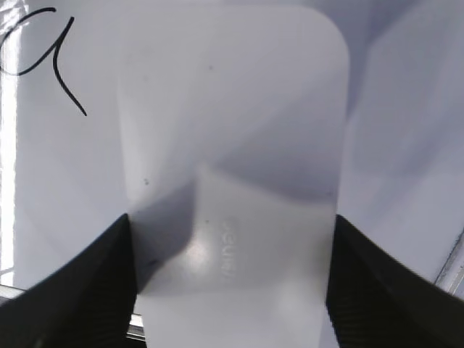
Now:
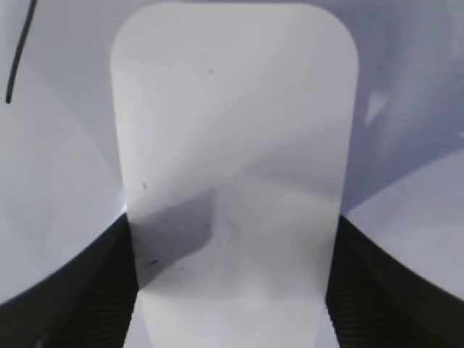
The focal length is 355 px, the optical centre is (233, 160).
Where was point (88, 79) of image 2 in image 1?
out of view
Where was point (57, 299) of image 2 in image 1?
on the gripper
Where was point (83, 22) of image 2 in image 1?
out of view
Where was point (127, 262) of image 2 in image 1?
on the gripper
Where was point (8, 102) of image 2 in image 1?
out of view
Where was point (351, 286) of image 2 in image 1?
on the gripper
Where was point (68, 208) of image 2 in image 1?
out of view
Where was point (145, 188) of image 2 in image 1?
moved
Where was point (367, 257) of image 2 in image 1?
on the gripper
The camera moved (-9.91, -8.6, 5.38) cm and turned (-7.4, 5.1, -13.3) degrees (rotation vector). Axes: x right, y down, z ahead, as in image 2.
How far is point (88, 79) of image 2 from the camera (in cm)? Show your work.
Match in image 1: out of view, so can't triangulate
Depth ≈ 12.6 cm
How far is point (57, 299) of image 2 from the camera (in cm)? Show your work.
Match in image 1: it moves with the camera, so can't triangulate
Depth ≈ 7.2 cm
